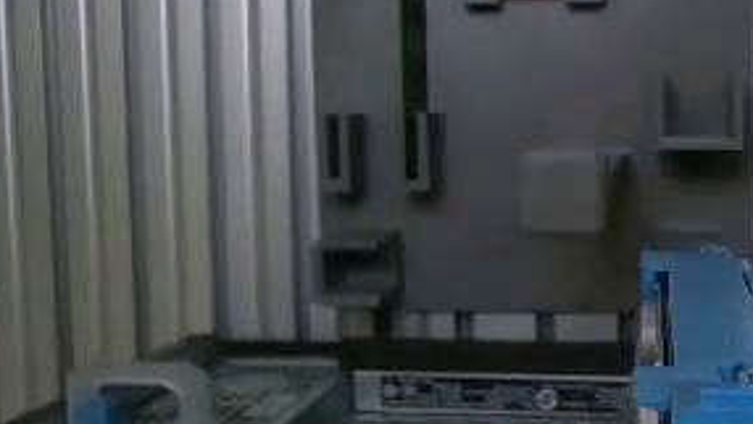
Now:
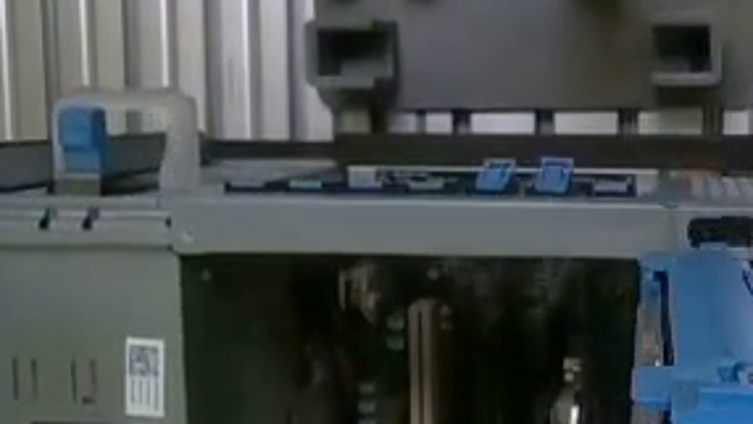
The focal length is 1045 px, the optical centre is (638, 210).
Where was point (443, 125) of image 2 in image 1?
[446, 327]
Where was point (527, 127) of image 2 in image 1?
[529, 332]
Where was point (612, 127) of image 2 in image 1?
[612, 333]
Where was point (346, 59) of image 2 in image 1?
[350, 267]
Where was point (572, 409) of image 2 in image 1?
out of view
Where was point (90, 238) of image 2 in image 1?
out of view
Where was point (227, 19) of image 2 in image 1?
[233, 221]
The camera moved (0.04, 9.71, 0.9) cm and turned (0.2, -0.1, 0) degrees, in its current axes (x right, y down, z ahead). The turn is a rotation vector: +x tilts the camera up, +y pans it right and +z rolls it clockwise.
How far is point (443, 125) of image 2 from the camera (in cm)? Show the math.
Match in image 1: (446, 327)
Lens distortion: small
Without the rotation = (446, 327) rotated by (-0.2, 0.1, 0) degrees = (448, 331)
Disparity in y = 331 - 125 = 206 px
Pixels from centre = 331 - 210 = 121 px
Depth = (focal length × move down - pixels from centre × move ahead) / disparity = (1045 × 9.71 - 121 × 0.9) / 206 = (10146.95 - 108.9) / 206 = 10038.05 / 206 = 48.7 cm
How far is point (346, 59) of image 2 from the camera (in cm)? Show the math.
Match in image 1: (350, 267)
Lens distortion: small
Without the rotation = (350, 267) rotated by (-0.2, 0.1, 0) degrees = (352, 271)
Disparity in y = 271 - 59 = 212 px
Pixels from centre = 271 - 210 = 61 px
Depth = (focal length × move down - pixels from centre × move ahead) / disparity = (1045 × 9.71 - 61 × 0.9) / 212 = (10146.95 - 54.9) / 212 = 10092.05 / 212 = 47.6 cm
